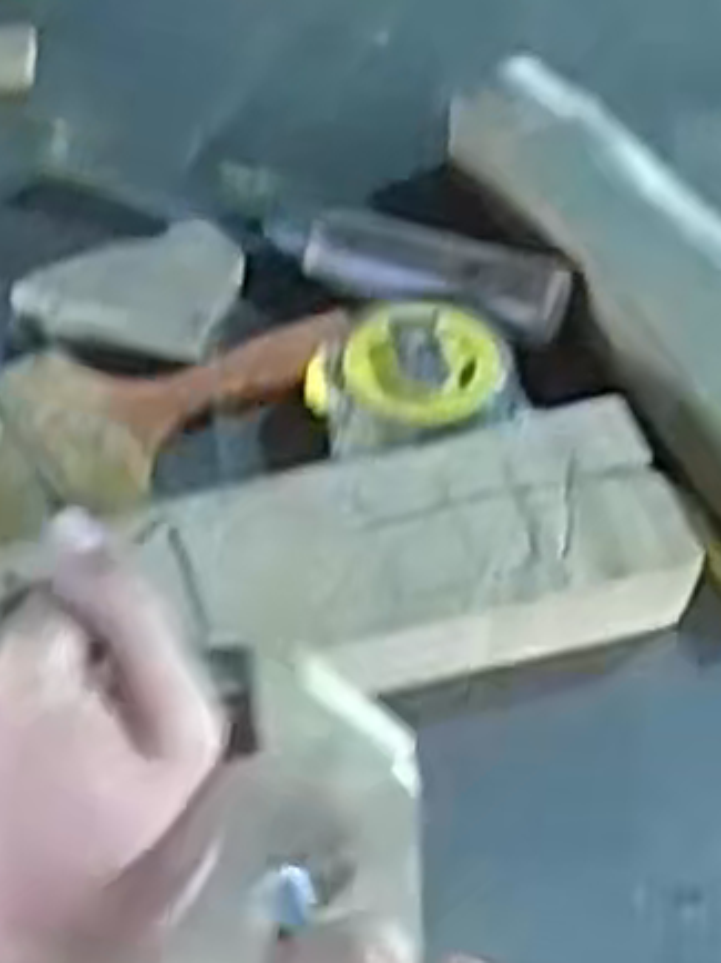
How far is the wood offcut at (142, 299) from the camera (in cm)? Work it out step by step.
Endpoints: (14, 281), (230, 313)
Actual size ≈ 8.3 cm
Apparent size = √((230 - 14)² + (313 - 281)²) = 218 px
Focal length ≈ 1710 px
Depth = focal length × actual size / apparent size = 1710 × 8.3 / 218 = 65.1 cm
